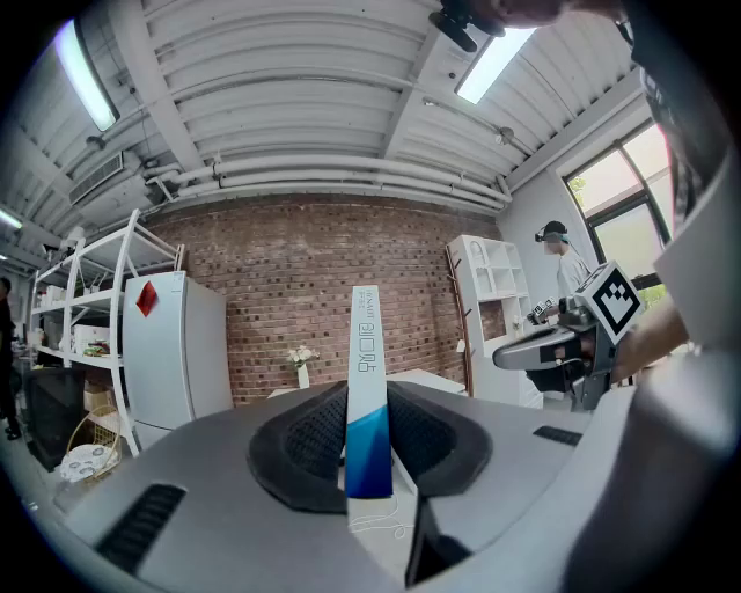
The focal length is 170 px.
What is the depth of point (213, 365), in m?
0.867
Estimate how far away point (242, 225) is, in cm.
135.9
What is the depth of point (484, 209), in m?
2.169
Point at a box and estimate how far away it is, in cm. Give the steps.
Location: (365, 393)
Edge pixels: (347, 392), (386, 392)
Span in the image = 386 − 347 = 39 px
Physical span ≈ 2.4 cm
Distance from the camera = focal length × physical span / span in the image = 170 × 2.4 / 39 = 10.5 cm
